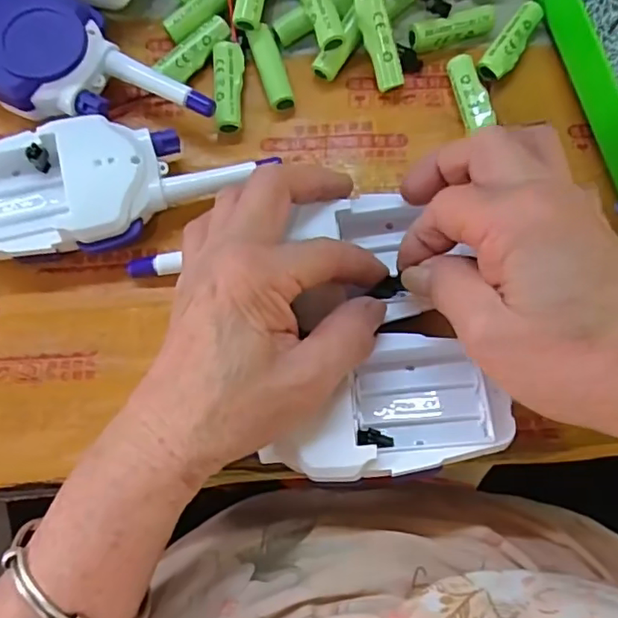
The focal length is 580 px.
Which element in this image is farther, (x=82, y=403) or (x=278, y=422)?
(x=82, y=403)

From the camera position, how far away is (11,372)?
28.9 cm

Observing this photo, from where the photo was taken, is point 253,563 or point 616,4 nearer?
point 253,563

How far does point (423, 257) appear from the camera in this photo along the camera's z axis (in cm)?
25.4

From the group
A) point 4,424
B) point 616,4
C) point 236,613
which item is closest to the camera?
point 236,613

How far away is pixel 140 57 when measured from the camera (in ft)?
1.081

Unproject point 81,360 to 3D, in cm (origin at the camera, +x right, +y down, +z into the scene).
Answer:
(-11.4, 2.6, 29.2)

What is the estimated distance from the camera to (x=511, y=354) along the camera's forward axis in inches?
8.01

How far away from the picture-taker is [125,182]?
280mm

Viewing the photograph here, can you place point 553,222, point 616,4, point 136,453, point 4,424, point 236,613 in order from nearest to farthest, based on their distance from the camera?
point 553,222 < point 136,453 < point 236,613 < point 4,424 < point 616,4

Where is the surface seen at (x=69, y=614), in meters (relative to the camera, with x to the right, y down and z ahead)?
(-0.087, 0.111, 0.212)

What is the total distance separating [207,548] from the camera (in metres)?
0.298

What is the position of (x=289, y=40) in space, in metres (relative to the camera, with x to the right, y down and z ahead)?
(-0.011, -0.151, 0.329)

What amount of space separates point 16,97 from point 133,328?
5.08 inches

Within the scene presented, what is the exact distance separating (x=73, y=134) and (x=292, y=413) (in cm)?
17.4

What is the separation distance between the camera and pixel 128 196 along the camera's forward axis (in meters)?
0.280

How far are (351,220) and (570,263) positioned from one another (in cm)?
12.4

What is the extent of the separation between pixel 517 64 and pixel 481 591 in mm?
276

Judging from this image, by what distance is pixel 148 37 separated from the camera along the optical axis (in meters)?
0.334

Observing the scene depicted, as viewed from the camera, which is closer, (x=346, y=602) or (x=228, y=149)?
(x=346, y=602)

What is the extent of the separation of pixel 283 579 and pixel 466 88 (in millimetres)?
267

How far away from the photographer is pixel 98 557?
21.1 cm

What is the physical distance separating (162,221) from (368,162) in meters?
0.115
